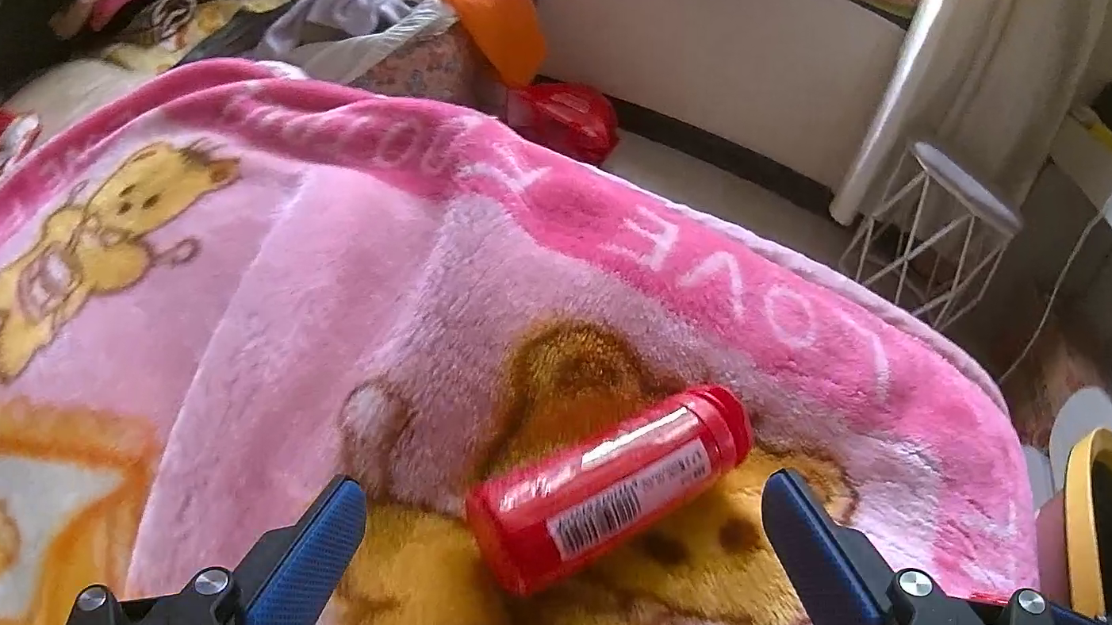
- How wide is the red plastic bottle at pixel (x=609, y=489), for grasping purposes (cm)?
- 3.1 centimeters
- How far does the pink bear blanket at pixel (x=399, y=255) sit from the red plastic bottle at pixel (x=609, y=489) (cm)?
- 12.5 centimeters
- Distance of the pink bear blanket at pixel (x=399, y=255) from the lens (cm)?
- 19.0 centimeters
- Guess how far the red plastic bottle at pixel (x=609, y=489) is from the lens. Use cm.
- 13.1 centimeters
